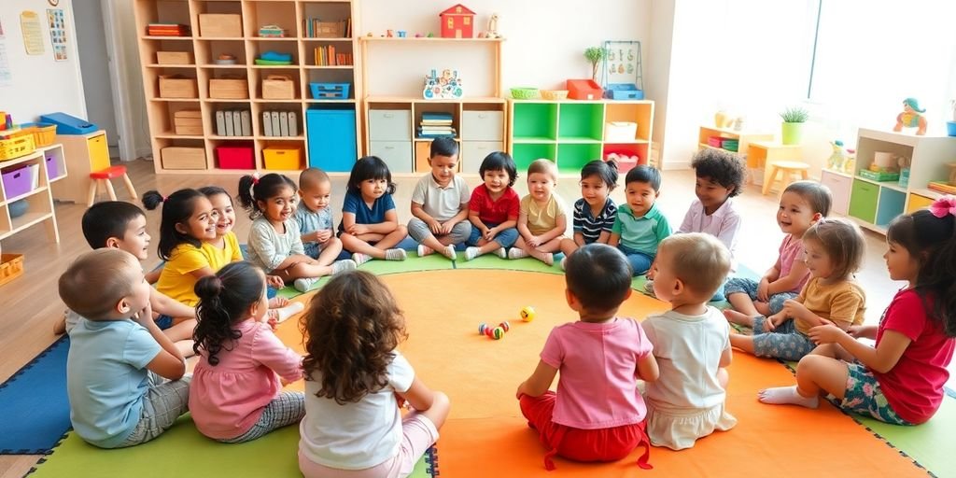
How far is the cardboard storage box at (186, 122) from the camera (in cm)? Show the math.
Endpoints: (173, 122), (202, 122)
True size ~ 30.9 cm
Apparent size = 202 - 173 = 29 px
Focal length ~ 680 px
Distance from the camera = focal length * true size / apparent size = 680 * 30.9 / 29 = 724.6 cm
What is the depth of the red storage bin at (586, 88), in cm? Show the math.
Endpoints: (566, 89), (603, 90)
True size ~ 39.5 cm
Apparent size = sqrt((603 - 566)**2 + (90 - 89)**2) = 37 px
Distance from the camera = focal length * true size / apparent size = 680 * 39.5 / 37 = 725.9 cm
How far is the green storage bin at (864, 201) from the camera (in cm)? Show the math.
Endpoints: (866, 181), (861, 220)
True size ~ 29.6 cm
Apparent size = sqrt((866 - 861)**2 + (220 - 181)**2) = 39 px
Distance from the camera = focal length * true size / apparent size = 680 * 29.6 / 39 = 516.1 cm
